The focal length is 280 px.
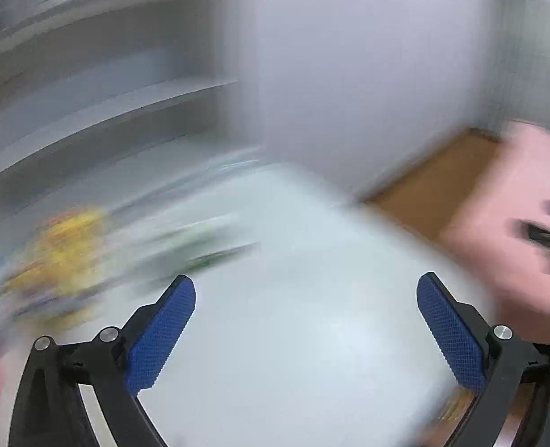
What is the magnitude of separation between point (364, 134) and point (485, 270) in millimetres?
824

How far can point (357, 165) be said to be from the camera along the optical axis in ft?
4.083

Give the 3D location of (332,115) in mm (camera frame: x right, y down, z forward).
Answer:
(213, -410, 968)

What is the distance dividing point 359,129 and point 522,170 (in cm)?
74.3

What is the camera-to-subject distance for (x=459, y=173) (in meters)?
1.574

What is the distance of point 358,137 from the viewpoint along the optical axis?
3.748 feet

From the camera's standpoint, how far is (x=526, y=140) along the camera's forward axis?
927 millimetres

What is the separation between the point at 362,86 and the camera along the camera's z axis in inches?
38.50

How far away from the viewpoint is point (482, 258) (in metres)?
0.533

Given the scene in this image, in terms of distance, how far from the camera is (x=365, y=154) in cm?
124.1

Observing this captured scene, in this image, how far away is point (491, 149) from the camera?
1865 millimetres

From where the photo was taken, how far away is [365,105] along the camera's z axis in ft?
3.452

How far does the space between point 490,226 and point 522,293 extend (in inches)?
8.13

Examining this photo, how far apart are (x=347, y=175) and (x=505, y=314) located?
0.913 m

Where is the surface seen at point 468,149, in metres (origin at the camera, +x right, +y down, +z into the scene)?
(1.623, -0.608, 1.842)

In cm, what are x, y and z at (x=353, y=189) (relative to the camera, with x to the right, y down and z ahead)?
(38.9, -16.7, 132.6)
